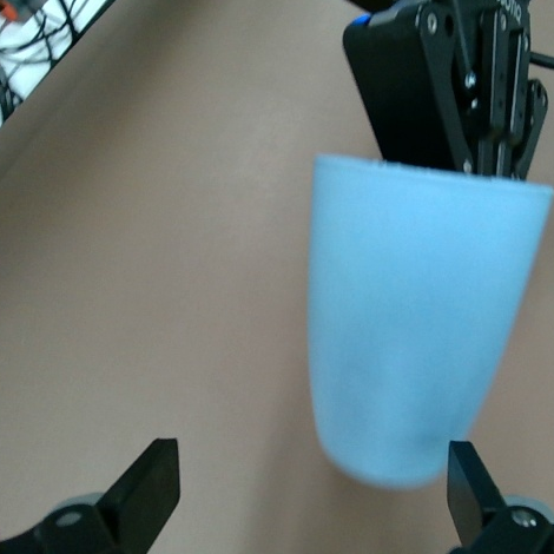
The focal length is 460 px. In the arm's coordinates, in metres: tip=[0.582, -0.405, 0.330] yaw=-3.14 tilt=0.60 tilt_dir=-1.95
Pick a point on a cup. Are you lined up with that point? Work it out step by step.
Cup: at (423, 252)
Going straight down, the gripper lands at: (257, 484)
Error right in the picture ≈ 0.026 m
Error up in the picture ≈ 0.055 m
Picture right, in the arm's axes = (cos(yaw), sin(yaw)) = (cos(-3.14), sin(-3.14)) = (-1.000, -0.002)
Picture up, in the arm's axes = (-sin(yaw), cos(yaw)) = (0.002, -1.000)
Move = error right * picture right + error up * picture up = 0.026 * (-1.000, -0.002) + 0.055 * (0.002, -1.000) = (-0.026, -0.055) m
Target = tip + move = (0.582, -0.405) + (-0.026, -0.055) = (0.556, -0.460) m
Length of the move = sqrt((-0.026)^2 + (-0.055)^2) = 0.061 m
Lined up (within 0.02 m)? 0.061 >= 0.02, so no
